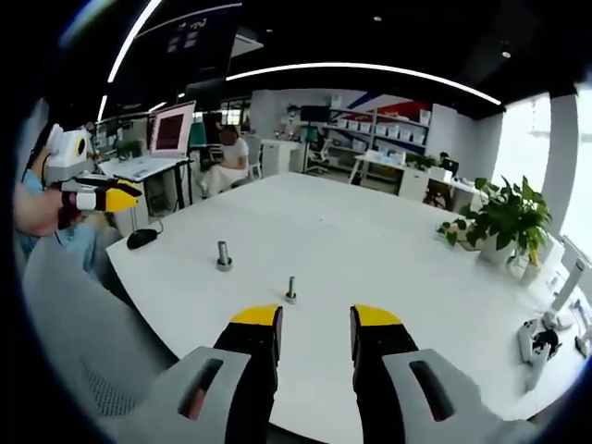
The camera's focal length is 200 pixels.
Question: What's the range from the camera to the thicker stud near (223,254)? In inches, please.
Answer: Relative to the camera, the thicker stud near (223,254) sits at a depth of 15.3 inches.

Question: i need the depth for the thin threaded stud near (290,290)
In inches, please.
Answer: The distance from the camera to the thin threaded stud near (290,290) comes out to 13.4 inches.

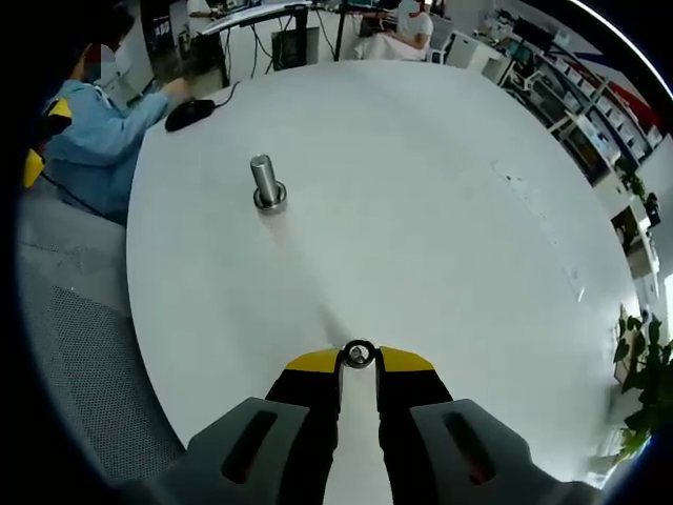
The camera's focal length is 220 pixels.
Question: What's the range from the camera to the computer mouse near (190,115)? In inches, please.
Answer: Relative to the camera, the computer mouse near (190,115) sits at a depth of 10.7 inches.

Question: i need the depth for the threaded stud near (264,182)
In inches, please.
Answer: The distance from the camera to the threaded stud near (264,182) comes out to 7.3 inches.

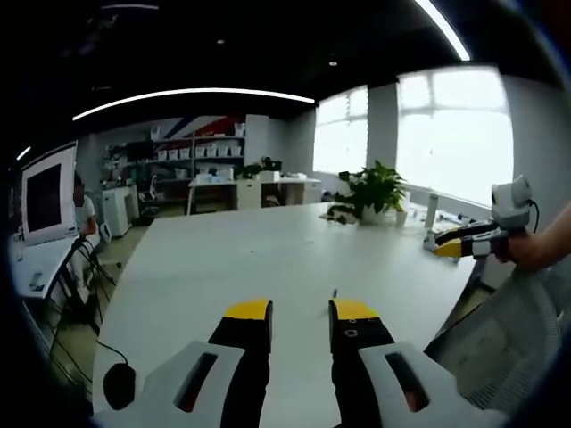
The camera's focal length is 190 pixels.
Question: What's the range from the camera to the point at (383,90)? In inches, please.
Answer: Relative to the camera, the point at (383,90) sits at a depth of 94.0 inches.

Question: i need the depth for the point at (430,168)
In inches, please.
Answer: The distance from the camera to the point at (430,168) comes out to 80.2 inches.

